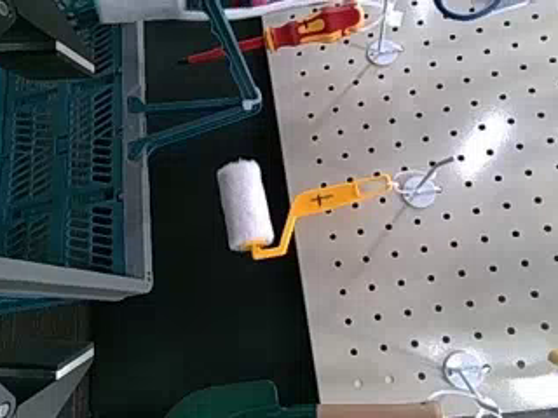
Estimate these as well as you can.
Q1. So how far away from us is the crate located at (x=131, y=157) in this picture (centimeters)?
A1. About 33.1 centimeters.

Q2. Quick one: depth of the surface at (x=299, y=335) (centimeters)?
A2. About 39.2 centimeters.

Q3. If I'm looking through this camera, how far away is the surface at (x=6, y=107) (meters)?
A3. About 0.377 meters.

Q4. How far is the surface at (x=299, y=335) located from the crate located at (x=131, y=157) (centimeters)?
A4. About 24.0 centimeters.

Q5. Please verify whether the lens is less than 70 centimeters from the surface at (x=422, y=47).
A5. Yes.

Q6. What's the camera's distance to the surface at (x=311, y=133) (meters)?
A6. About 0.433 meters.

